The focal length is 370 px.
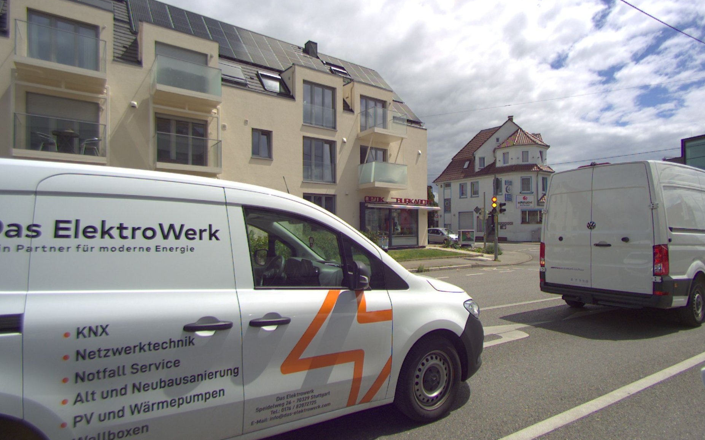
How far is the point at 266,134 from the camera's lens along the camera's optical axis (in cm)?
1803

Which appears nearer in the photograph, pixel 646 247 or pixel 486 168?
pixel 646 247

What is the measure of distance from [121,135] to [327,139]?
31.1ft

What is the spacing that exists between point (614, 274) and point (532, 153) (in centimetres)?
3891

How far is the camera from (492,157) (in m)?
44.2

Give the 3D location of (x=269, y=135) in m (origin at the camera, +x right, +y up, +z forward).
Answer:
(-3.95, 3.87, 17.91)

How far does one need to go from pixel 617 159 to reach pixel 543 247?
1.82 m

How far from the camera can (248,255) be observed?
7.86 feet

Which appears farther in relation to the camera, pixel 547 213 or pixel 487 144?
pixel 487 144

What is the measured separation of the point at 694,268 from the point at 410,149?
58.6 feet

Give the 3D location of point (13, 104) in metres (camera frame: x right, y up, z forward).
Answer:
(-11.18, 3.66, 12.46)

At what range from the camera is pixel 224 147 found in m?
16.5

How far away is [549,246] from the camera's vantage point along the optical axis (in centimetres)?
673

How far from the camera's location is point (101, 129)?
545 inches

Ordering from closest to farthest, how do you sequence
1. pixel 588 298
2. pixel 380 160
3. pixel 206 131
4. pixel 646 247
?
pixel 646 247
pixel 588 298
pixel 206 131
pixel 380 160

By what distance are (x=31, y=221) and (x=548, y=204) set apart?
7133mm

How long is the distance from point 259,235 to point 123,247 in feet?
2.33

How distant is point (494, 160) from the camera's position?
43.0m

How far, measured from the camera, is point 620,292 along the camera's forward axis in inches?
225

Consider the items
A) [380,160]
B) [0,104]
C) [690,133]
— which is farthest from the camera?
[690,133]

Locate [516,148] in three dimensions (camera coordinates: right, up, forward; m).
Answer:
(18.04, 7.55, 41.11)

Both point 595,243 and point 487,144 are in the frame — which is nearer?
point 595,243

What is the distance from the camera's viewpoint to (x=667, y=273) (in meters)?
5.51
